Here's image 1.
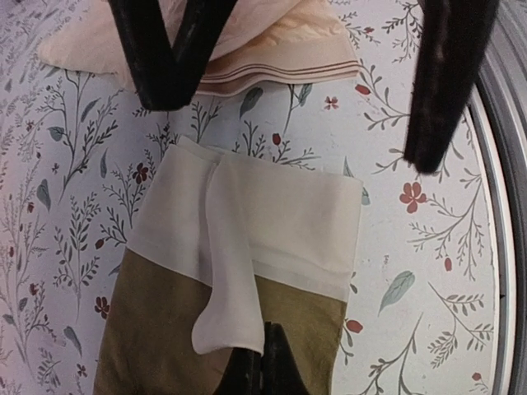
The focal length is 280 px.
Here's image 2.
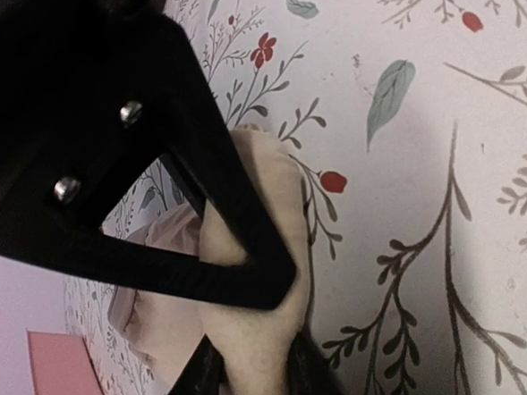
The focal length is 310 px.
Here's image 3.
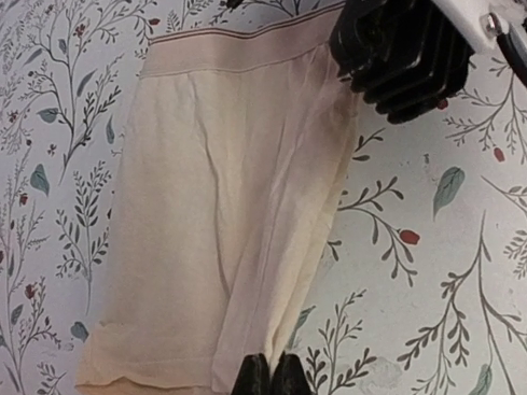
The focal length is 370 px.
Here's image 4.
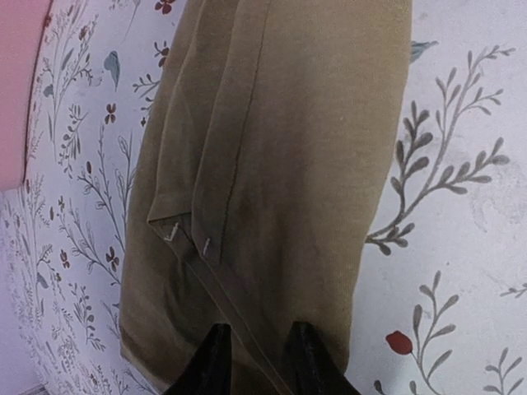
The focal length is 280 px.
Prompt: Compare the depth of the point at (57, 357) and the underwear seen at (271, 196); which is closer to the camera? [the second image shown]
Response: the underwear seen at (271, 196)

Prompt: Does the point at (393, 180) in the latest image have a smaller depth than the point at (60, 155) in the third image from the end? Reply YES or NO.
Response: NO

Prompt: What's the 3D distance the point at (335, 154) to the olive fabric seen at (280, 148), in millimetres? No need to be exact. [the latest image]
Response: approx. 18mm

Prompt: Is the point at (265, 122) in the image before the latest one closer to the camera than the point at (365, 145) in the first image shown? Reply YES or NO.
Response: NO

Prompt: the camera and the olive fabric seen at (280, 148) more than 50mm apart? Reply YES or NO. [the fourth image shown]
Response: YES

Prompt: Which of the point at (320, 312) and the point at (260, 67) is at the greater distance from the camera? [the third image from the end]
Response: the point at (260, 67)

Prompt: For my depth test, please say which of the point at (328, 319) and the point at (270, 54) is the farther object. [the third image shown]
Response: the point at (270, 54)

